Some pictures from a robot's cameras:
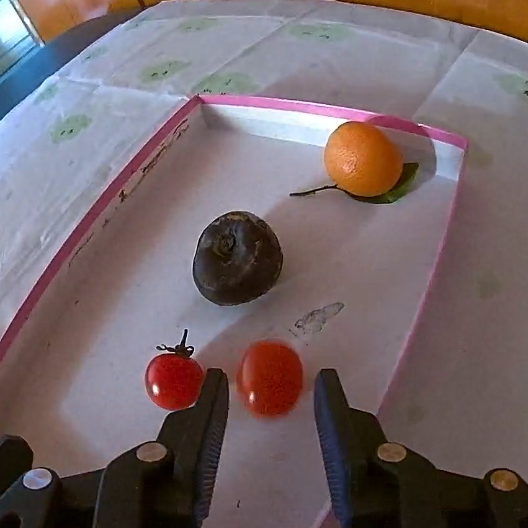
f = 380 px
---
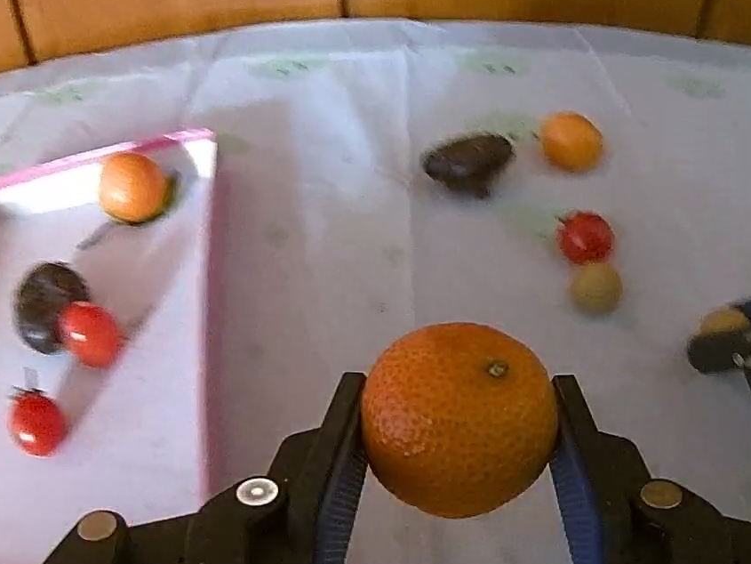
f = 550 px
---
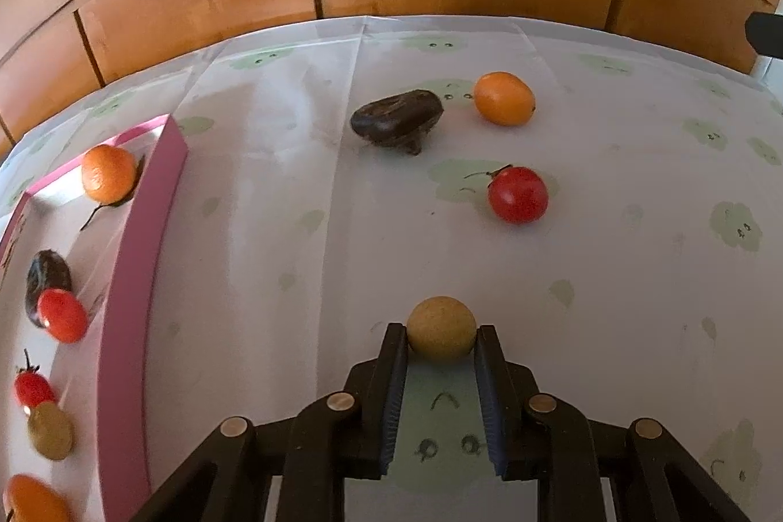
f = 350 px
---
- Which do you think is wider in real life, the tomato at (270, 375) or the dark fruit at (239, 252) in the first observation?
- The dark fruit.
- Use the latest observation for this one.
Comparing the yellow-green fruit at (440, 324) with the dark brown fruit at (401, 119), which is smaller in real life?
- The yellow-green fruit.
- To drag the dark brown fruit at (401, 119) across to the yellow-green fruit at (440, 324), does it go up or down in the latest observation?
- Down.
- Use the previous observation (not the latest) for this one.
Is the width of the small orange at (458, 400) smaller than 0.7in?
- No.
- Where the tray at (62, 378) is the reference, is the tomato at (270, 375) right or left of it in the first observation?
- Right.
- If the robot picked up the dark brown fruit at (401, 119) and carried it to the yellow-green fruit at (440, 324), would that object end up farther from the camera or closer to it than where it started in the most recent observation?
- Closer.
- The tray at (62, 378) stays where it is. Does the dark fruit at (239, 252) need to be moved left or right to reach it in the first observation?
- Left.
